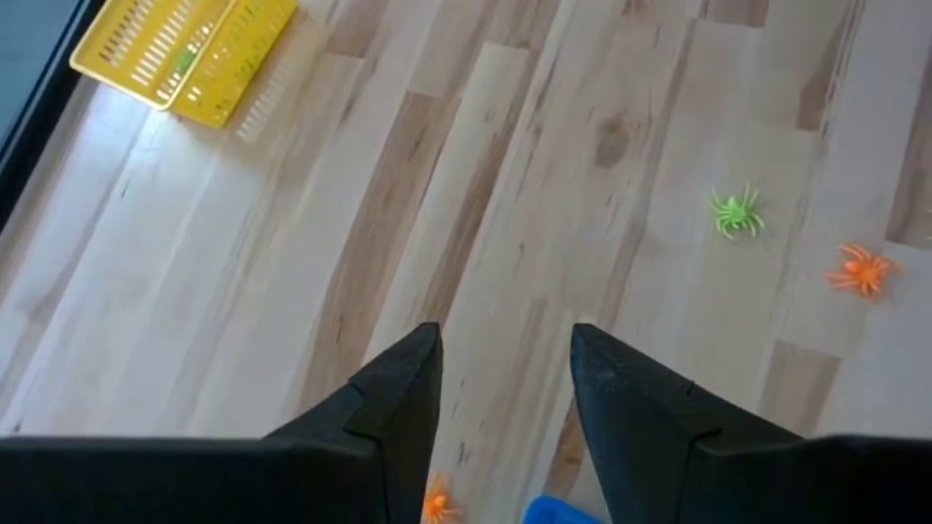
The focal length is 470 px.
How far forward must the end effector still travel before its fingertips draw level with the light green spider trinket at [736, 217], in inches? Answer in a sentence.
The approach depth from the fingertips to the light green spider trinket at [736, 217] is about 6.7 in.
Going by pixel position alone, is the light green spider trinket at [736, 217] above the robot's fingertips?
Yes.
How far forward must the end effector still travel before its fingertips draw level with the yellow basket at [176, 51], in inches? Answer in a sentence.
The approach depth from the fingertips to the yellow basket at [176, 51] is about 13.2 in.
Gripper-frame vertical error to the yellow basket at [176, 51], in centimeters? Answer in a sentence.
In the gripper's frame, the vertical correction needed to align with the yellow basket at [176, 51] is 9.1 cm up.
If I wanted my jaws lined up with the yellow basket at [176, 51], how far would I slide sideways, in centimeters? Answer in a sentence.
Compared with the fingertips, the yellow basket at [176, 51] sits off to the side by 25.9 cm left.
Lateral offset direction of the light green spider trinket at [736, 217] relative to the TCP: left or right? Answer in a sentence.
With respect to the fingers, the light green spider trinket at [736, 217] is located on the right.
